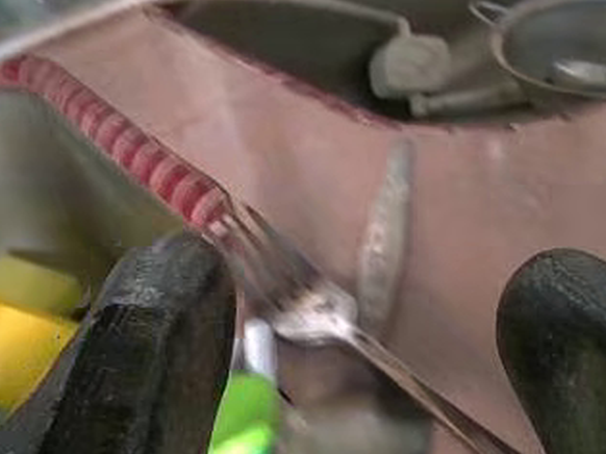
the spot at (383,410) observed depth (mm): 188
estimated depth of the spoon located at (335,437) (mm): 184
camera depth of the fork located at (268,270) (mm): 244
